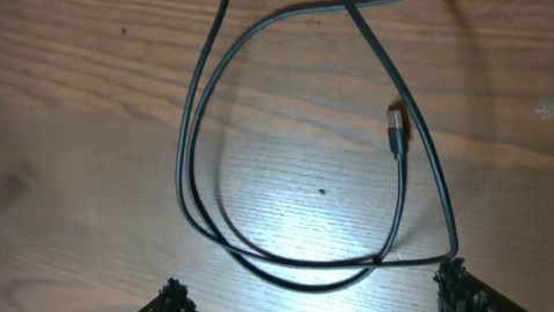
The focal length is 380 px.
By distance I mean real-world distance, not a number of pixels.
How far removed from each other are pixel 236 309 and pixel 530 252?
0.245m

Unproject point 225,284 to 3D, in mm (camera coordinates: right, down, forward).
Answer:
(-46, 116, 339)

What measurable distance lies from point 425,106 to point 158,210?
9.32 inches

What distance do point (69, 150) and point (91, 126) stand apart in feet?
0.120

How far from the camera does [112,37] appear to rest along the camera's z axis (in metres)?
0.310

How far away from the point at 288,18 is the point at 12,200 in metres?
0.328

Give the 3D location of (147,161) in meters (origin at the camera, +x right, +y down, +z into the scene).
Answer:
(-0.110, 0.005, 0.329)

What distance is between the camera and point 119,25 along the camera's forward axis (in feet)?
1.002

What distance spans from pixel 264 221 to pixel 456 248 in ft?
0.490

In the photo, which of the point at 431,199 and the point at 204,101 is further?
the point at 204,101

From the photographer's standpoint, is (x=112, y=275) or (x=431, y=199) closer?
(x=431, y=199)

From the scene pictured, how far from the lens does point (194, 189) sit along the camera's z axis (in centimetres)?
32.2

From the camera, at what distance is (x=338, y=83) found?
266 millimetres

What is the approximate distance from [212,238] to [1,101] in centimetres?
23.1

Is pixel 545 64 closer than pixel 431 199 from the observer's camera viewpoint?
Yes

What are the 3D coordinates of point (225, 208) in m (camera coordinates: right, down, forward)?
(-0.043, 0.045, 0.318)

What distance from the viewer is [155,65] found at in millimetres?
305

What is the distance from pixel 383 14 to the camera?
246 millimetres

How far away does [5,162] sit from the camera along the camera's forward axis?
378mm

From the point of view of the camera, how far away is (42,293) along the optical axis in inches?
16.26

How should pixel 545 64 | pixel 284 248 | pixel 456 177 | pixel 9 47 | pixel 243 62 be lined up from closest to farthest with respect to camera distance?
pixel 545 64, pixel 456 177, pixel 243 62, pixel 284 248, pixel 9 47

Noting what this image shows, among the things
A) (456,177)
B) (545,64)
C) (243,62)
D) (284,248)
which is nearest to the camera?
(545,64)

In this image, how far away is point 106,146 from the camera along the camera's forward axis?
0.338 m
